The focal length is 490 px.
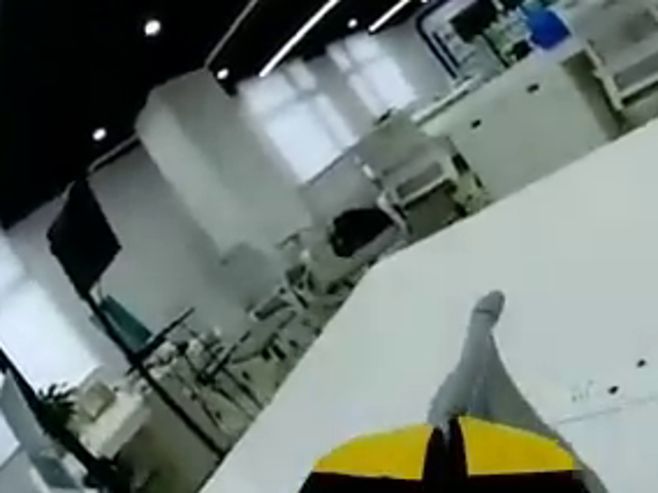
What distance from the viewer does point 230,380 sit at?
3.25 meters

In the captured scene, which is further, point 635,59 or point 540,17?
point 540,17

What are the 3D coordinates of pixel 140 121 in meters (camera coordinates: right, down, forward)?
(-1.993, -1.221, 4.709)

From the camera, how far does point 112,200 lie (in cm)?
485.9

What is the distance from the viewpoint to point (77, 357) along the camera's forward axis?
4204 mm

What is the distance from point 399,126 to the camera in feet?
9.38

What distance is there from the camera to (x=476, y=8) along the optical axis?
476.1 centimetres

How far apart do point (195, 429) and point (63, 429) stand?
119.1 centimetres

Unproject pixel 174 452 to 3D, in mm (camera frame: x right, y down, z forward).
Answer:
(-1096, 1389, 3028)

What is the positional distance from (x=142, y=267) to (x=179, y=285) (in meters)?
0.43

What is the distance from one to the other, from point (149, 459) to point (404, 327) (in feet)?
9.93

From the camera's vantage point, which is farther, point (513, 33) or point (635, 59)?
point (513, 33)

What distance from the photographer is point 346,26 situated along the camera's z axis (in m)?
5.57

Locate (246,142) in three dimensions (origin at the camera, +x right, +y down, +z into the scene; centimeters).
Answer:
(-85.2, -103.1, 486.7)

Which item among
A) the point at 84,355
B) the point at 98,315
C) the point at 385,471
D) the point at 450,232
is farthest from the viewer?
the point at 84,355

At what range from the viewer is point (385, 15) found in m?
5.36

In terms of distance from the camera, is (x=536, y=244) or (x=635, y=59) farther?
(x=635, y=59)

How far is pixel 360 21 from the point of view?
550.3 cm

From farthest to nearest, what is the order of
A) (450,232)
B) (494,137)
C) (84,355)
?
(84,355) > (494,137) > (450,232)

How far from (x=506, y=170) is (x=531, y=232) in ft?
6.70

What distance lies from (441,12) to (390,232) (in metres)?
3.65

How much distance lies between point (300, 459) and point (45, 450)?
49.3cm

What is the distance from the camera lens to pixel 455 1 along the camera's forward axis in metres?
4.97
